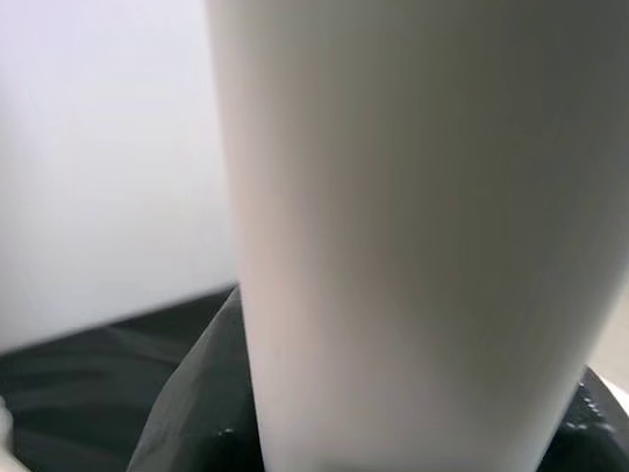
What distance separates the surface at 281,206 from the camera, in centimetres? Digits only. 5.6
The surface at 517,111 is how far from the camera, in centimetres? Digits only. 4.6
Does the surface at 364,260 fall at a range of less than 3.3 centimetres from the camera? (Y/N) N
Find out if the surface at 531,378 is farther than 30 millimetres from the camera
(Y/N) Y
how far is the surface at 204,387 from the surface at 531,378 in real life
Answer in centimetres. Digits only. 4.2
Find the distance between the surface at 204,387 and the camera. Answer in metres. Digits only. 0.061
